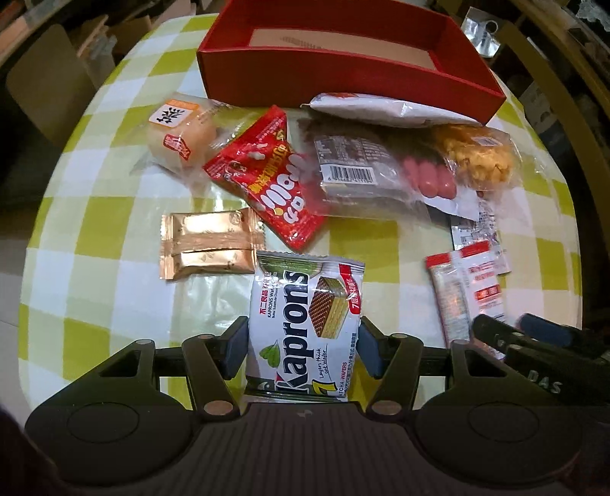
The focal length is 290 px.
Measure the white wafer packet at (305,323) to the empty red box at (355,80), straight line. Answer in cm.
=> approx 20.3 cm
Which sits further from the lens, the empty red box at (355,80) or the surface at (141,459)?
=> The empty red box at (355,80) is further away.
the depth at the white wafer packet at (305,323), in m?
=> 0.139 m, roughly.
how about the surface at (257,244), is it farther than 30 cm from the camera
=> No
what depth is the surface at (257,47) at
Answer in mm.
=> It's about 178 mm away.
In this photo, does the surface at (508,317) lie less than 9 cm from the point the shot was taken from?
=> No
